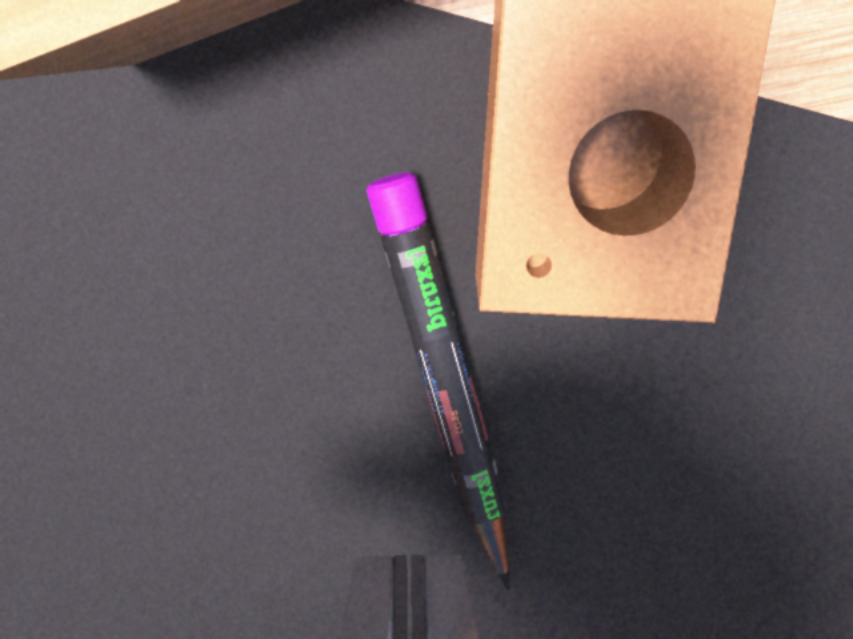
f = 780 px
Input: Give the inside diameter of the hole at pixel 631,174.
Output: ~25mm
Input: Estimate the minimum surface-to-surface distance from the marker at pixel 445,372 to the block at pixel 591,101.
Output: ~7mm
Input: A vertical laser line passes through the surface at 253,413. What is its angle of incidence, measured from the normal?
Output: ~0°
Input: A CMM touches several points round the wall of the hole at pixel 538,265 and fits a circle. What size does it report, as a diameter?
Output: ~5mm
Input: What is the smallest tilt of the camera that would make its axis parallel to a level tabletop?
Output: ~70°
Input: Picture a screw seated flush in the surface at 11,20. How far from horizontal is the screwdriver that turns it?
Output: ~90°
